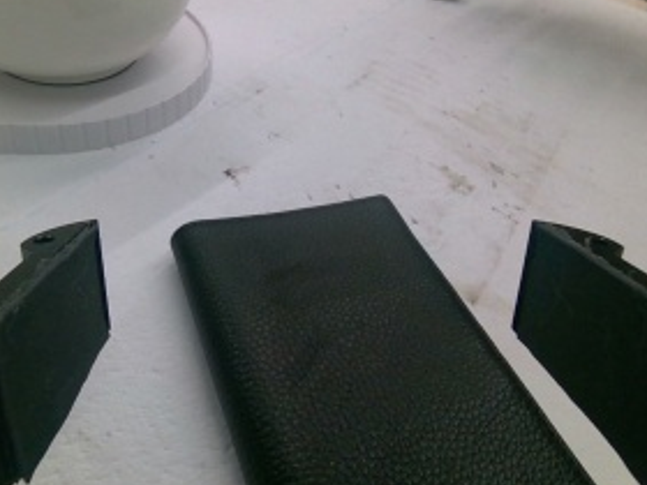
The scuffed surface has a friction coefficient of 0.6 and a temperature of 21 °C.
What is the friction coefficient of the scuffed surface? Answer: The friction coefficient of the scuffed surface is 0.6.
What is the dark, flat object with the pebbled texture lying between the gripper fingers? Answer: A black leather-look wallet or case
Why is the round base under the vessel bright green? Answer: The round base isn't green; it is white or pale grey.
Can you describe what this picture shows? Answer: A black leather-look wallet or case lies on a scuffed white surface between two dark gripper fingers, with a rounded white vessel on a round base at the top left.
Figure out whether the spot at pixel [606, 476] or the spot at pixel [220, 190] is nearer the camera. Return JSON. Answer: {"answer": "spot at pixel [606, 476]"}
